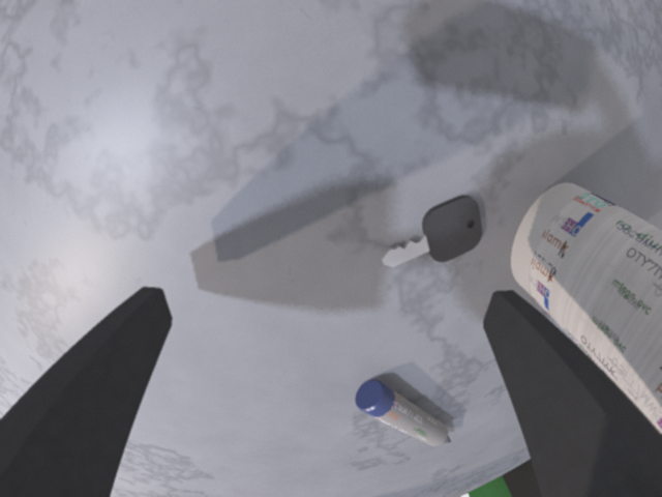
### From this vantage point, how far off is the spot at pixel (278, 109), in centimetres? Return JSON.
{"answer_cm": 9.1}

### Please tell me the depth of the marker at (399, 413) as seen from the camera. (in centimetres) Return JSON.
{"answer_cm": 15.2}

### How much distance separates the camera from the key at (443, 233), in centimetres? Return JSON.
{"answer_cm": 11.8}

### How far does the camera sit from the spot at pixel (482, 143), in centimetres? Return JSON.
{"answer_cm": 10.6}

